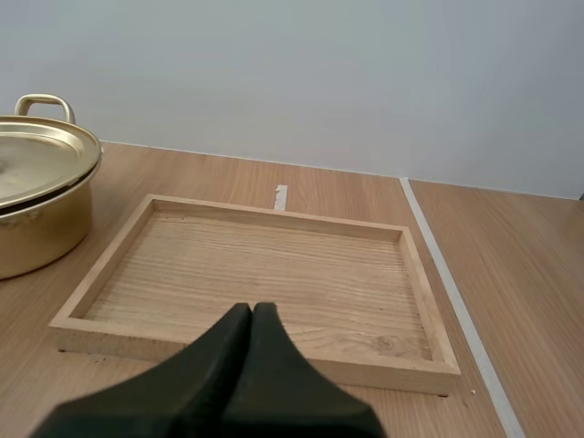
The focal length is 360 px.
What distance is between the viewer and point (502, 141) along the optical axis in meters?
0.46

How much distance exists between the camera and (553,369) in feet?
0.86

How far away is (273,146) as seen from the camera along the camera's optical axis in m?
0.47

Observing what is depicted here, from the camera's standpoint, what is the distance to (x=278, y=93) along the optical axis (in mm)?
432

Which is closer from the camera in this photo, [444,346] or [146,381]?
[146,381]

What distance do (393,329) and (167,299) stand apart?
17.2 cm

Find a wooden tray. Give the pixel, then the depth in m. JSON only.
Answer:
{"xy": [256, 283], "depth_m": 0.288}

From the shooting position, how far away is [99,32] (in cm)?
40.0

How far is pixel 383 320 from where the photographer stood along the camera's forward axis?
27.3cm

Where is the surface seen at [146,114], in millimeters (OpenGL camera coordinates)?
(-191, 140, -455)

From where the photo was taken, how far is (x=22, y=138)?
0.32 meters

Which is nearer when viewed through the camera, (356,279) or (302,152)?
(356,279)

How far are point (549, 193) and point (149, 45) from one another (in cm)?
56.3

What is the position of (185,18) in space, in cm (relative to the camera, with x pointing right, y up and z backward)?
(-12.0, 22.6, -38.8)

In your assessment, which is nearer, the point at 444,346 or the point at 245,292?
the point at 444,346

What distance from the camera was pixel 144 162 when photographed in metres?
0.44

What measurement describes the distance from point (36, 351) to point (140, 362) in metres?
0.07

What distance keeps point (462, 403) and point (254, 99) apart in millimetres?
378
